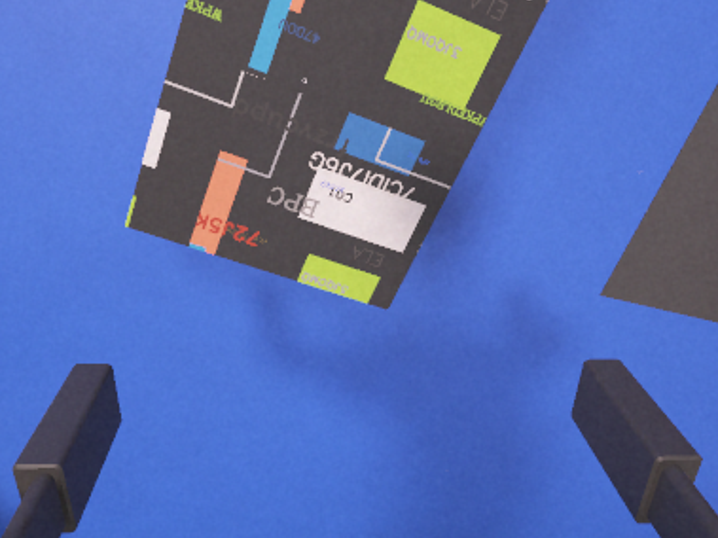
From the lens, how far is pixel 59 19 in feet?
0.661

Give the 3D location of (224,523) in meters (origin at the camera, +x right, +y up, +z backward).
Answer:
(-0.083, -0.153, -0.346)

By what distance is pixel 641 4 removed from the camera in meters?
0.225

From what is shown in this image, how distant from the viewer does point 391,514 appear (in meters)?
0.356

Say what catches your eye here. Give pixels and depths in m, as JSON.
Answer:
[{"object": "book", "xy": [347, 23], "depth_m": 0.190}]

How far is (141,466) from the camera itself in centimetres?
31.7

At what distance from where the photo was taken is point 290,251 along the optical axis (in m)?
0.231

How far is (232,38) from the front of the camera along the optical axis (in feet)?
0.616

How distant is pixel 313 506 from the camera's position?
346 mm

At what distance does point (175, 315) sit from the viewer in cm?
27.1
